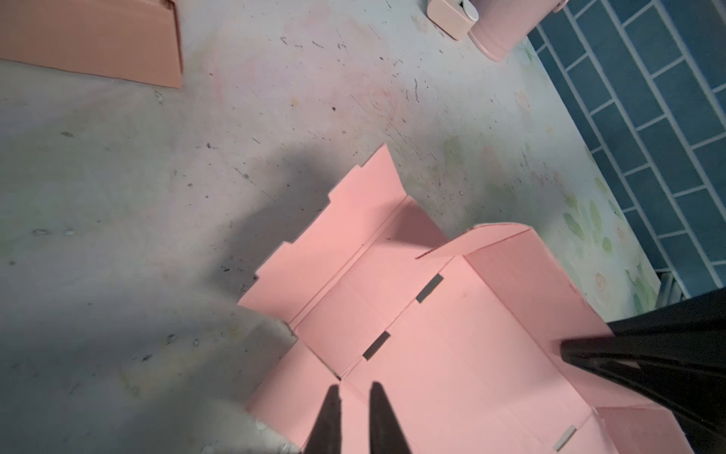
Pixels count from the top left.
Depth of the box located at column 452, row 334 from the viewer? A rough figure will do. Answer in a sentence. In this image, the depth of the box located at column 452, row 334 is roughly 0.18 metres.
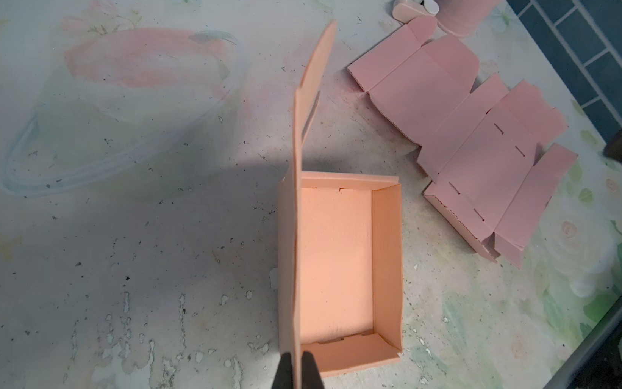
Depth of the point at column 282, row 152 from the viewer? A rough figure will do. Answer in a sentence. In this image, the depth of the point at column 282, row 152 is roughly 0.30 metres.
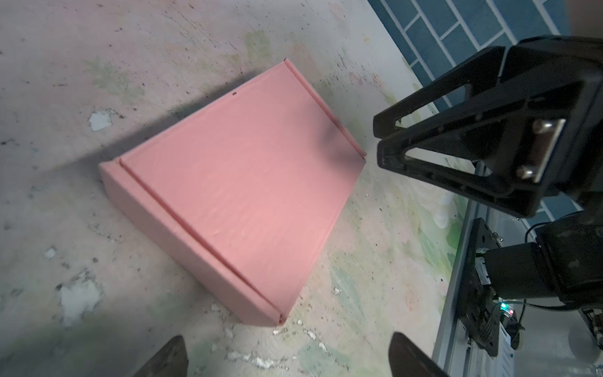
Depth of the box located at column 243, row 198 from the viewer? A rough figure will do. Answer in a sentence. In this image, the depth of the box located at column 243, row 198 is roughly 0.12 metres.
